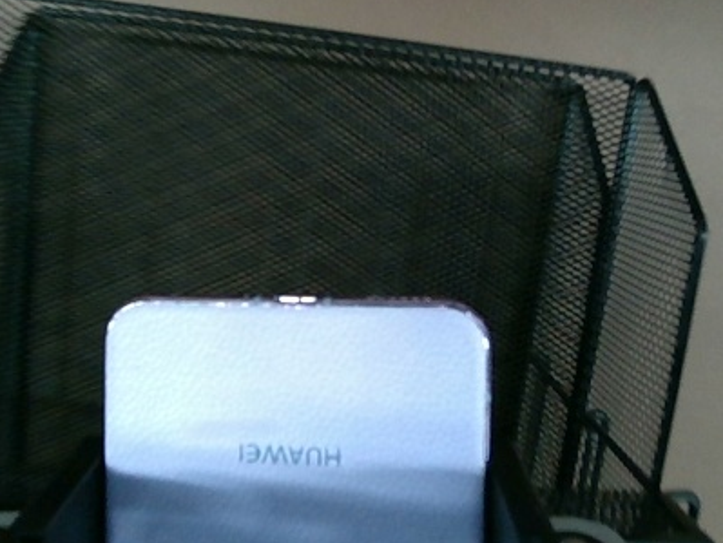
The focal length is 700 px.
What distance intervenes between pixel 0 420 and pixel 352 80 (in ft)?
0.707

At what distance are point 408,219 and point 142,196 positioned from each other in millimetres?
120

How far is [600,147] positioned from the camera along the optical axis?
0.962ft

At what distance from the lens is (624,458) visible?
0.820 ft

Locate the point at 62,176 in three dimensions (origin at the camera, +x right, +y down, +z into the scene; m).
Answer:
(-0.131, -0.042, 0.302)

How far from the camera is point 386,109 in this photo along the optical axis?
12.26 inches

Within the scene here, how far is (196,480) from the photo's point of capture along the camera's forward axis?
5.65 inches

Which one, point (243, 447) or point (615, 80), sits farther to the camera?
point (615, 80)

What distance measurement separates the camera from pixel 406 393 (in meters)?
0.142

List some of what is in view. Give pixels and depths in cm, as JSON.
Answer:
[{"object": "phone", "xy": [296, 469], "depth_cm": 14.3}]

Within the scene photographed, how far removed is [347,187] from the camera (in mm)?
318

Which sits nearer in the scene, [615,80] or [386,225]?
[615,80]

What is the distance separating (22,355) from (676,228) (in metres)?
0.275

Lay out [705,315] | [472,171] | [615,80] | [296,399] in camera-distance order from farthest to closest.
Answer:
[705,315] > [472,171] > [615,80] > [296,399]

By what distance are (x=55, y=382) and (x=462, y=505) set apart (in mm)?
241

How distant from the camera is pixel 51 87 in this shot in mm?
292

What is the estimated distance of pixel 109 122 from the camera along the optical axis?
29.8 centimetres

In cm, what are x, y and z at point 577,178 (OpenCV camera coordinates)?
(9.8, -4.3, 31.6)
